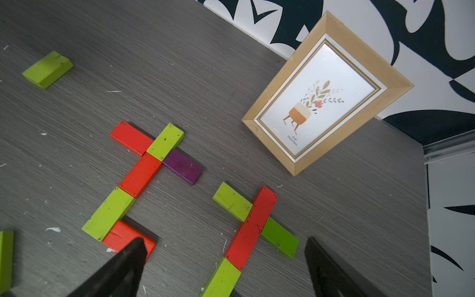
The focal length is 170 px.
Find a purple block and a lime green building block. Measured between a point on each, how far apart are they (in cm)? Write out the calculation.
Purple block: at (177, 162), depth ≈ 26.3 cm
Lime green building block: at (48, 69), depth ≈ 28.2 cm
Gap in the image plane ≈ 26.8 cm
Depth gap = 28.2 − 26.3 = 1.9 cm
Distance = √(gap in the image plane² + depth gap²) = √(26.8² + 1.9²) = 26.9 cm
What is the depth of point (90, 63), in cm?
31.8
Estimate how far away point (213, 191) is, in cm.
27.4
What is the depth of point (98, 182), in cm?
24.7
